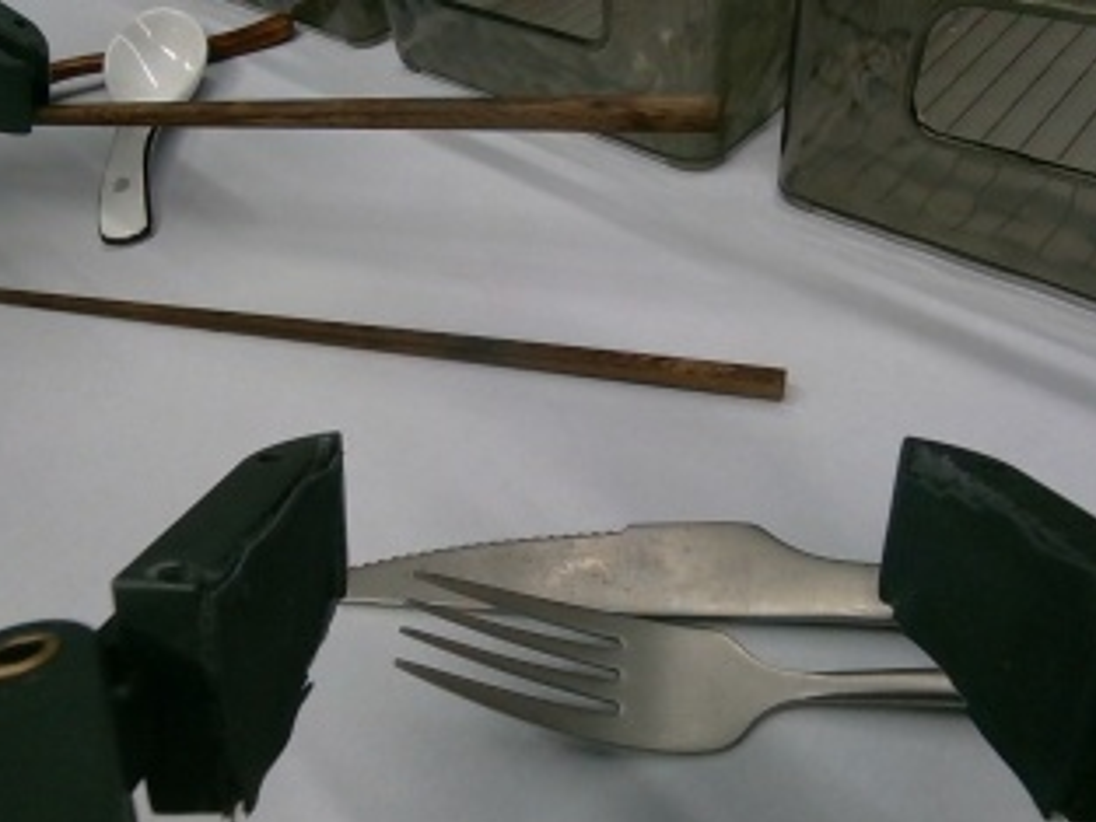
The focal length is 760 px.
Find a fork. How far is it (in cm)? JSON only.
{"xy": [681, 690], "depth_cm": 13.3}
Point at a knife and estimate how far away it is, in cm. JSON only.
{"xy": [670, 568], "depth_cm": 14.8}
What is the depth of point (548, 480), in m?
0.166
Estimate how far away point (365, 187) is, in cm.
25.1
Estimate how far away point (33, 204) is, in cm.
27.6
